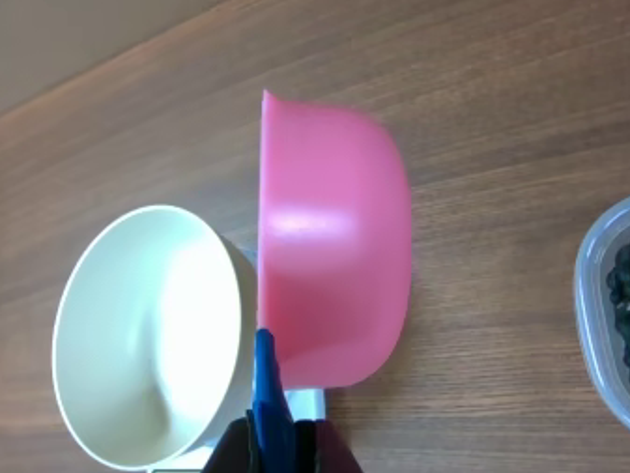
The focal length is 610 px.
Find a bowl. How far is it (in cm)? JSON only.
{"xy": [152, 348], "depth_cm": 45.9}
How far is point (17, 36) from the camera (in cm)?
61.4
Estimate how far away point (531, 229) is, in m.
0.369
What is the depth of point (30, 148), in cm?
69.7
